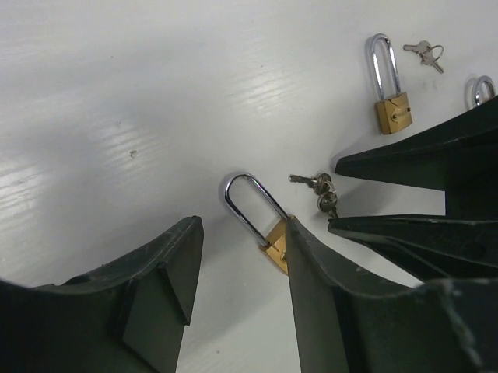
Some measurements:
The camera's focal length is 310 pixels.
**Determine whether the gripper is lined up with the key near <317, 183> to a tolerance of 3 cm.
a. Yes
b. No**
b.

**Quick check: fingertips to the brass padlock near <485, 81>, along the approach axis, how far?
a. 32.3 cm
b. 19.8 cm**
b.

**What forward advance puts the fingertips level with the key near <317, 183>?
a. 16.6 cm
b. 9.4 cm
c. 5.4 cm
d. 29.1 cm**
c.

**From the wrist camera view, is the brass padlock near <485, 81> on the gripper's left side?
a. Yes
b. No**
b.

